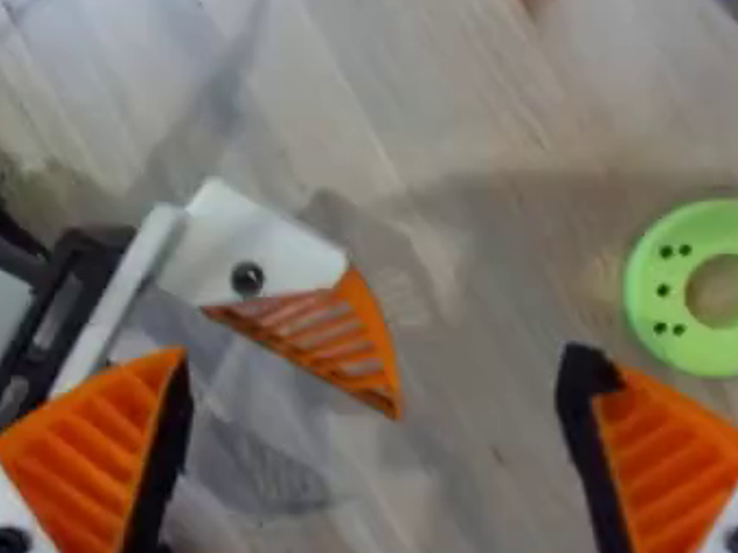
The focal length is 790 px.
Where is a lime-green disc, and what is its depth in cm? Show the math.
Pixel: (713, 228)
Endpoints: (721, 200), (721, 376)
Size in the image = 376 - 200 = 176 px
Physical size: about 8.5 cm
Distance from the camera = focal length * physical size / size in the image = 790 * 8.5 / 176 = 38.2 cm
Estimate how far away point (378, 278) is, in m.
0.422
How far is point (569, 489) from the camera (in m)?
0.431
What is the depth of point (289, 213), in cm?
42.1
